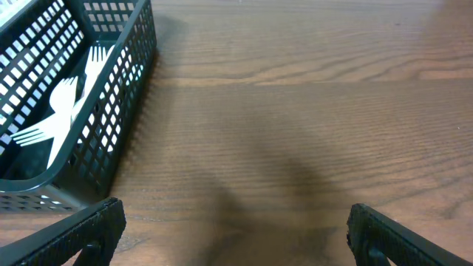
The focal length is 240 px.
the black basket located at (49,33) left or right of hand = left
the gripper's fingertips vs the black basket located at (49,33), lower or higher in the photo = lower
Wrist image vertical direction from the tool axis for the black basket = up
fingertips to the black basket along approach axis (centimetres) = 23.8
